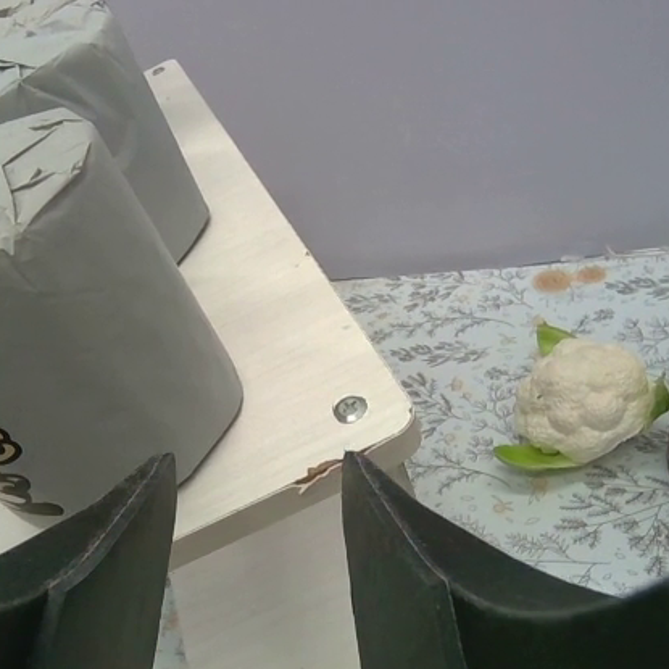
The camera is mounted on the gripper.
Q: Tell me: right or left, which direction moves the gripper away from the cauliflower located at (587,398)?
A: Left.
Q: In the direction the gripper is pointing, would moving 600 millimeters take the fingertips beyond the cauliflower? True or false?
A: True.
